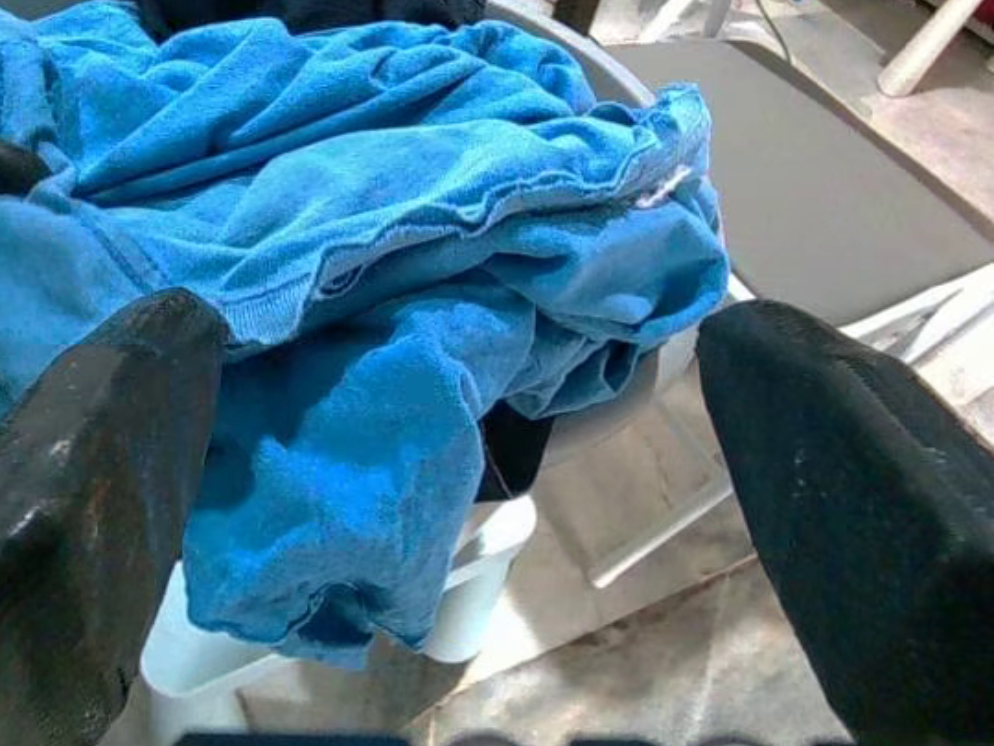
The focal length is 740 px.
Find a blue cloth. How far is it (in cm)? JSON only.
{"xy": [427, 233], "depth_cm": 16.7}
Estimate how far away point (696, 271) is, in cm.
21.2
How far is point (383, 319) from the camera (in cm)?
17.3
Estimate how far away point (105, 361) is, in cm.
7.4
